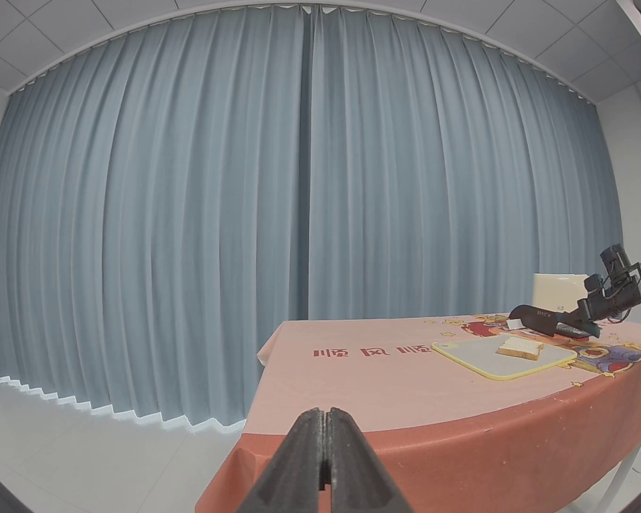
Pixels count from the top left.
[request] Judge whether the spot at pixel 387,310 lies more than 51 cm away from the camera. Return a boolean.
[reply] True
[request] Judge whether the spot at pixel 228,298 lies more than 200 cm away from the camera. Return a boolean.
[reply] False
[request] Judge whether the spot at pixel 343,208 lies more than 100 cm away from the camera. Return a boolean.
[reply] True
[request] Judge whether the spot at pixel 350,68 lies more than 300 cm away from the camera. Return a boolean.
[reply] False
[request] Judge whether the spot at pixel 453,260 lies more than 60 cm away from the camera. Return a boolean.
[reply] True
